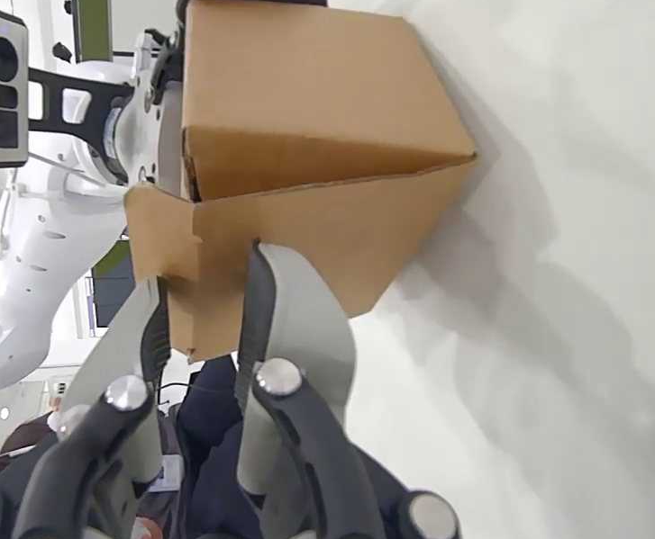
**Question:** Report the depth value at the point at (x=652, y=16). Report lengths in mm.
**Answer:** 100 millimetres

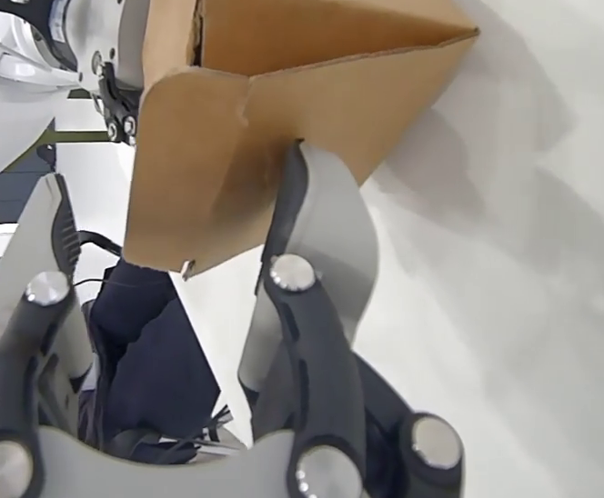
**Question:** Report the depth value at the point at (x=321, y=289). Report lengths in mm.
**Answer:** 89 millimetres

